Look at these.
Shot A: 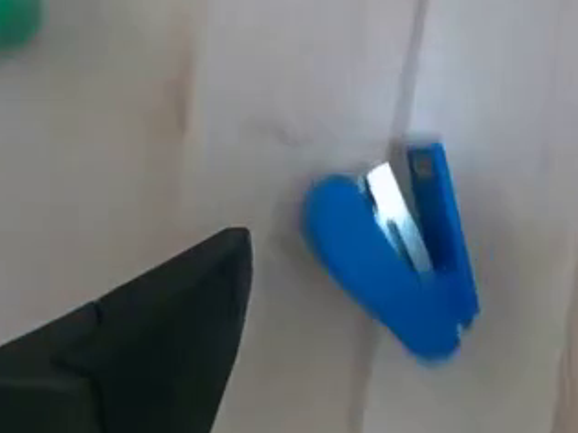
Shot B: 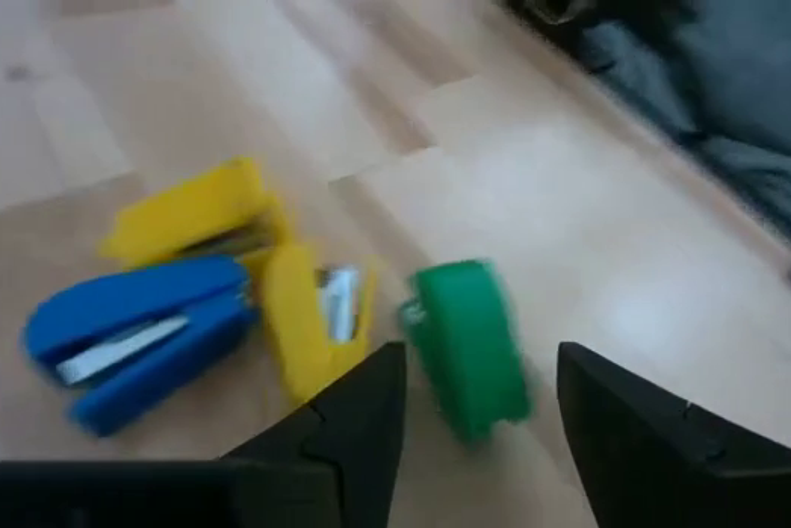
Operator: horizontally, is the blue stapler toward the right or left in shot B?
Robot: Left.
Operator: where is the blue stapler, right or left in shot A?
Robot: Right.
